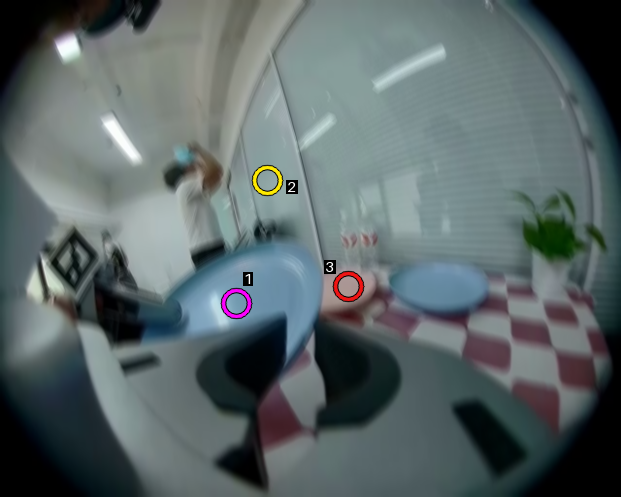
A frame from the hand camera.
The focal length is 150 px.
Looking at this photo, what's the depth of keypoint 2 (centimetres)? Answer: 120.1 cm.
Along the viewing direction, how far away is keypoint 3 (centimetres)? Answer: 42.9 cm.
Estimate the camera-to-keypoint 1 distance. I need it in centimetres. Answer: 16.6 cm.
